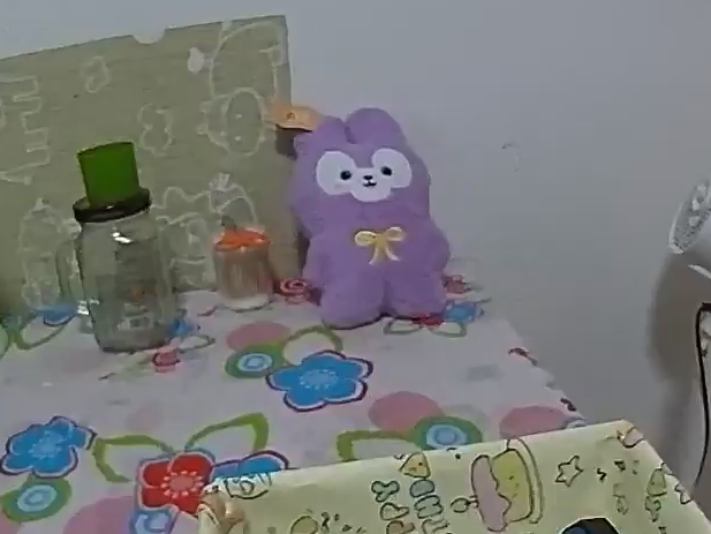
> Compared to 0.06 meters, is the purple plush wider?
Yep.
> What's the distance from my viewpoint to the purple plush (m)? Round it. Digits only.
0.64
